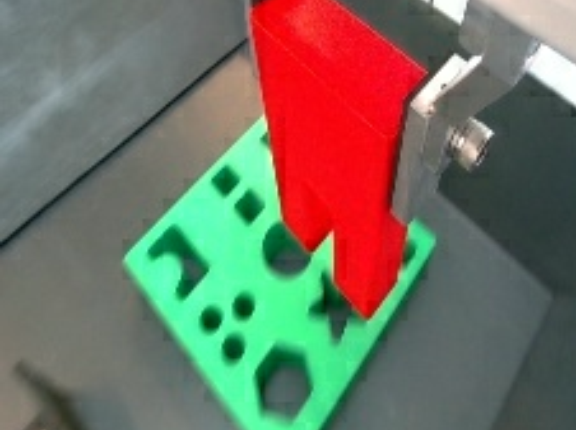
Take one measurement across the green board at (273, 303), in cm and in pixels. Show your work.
Actual span ≈ 23.5 cm
Opposite edges: (157, 227), (364, 363)
Span in pixels = √((364 − 157)² + (363 − 227)²) = 248 px
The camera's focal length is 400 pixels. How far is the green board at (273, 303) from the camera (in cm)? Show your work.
Depth = focal length × actual span ÷ span in pixels = 400 × 23.5 ÷ 248 = 37.9 cm
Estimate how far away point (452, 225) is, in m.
0.48
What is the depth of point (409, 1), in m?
0.42
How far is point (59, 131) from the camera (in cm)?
48.4
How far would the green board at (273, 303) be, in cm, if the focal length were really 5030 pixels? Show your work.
Depth = focal length × actual span ÷ span in pixels = 5030 × 23.5 ÷ 248 = 476.6 cm
